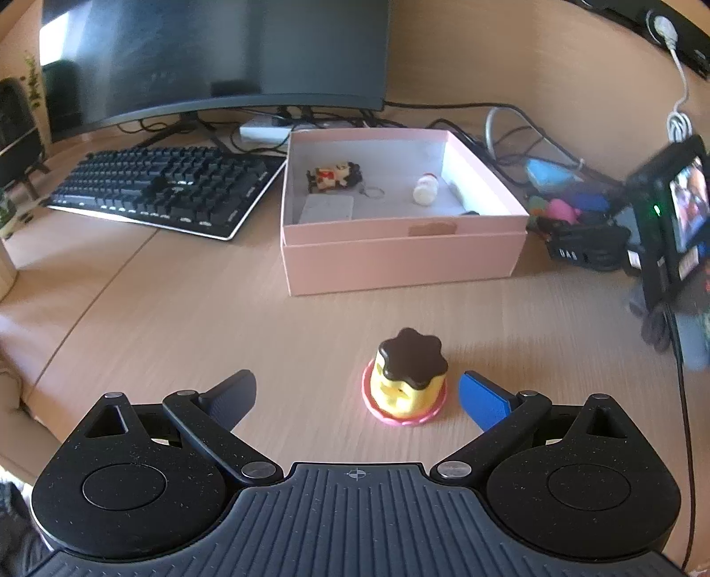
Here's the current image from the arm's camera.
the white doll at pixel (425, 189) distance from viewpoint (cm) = 34.0
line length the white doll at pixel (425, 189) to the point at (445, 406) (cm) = 23.2
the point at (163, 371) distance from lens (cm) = 20.9
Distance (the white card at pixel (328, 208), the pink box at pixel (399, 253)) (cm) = 10.8
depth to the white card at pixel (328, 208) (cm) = 31.6
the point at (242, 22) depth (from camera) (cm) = 29.3
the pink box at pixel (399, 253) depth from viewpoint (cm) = 24.3
